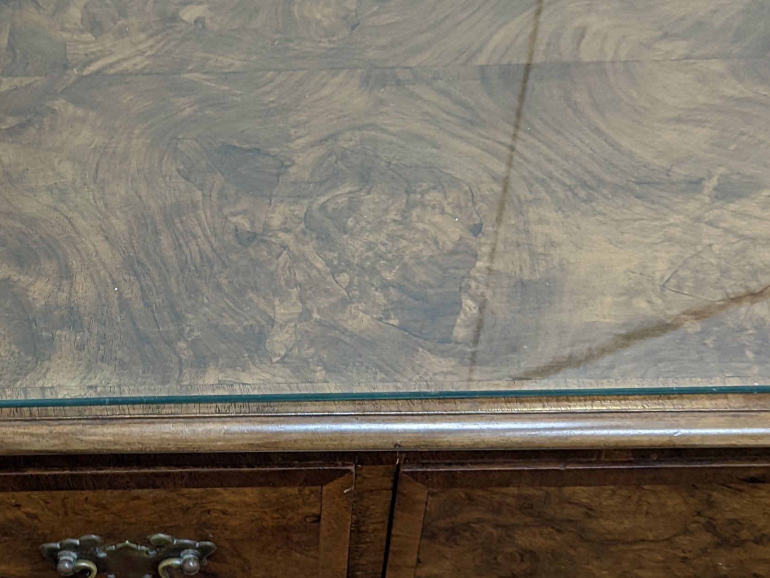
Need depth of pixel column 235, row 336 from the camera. Approximately 35.0 in
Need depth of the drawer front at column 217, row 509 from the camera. Approximately 36.1 in
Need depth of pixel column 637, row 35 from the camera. Approximately 39.6 in
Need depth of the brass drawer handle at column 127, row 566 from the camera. Approximately 37.5 in
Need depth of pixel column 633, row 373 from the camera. Approximately 33.7 in
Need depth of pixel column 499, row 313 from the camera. Approximately 34.8 in
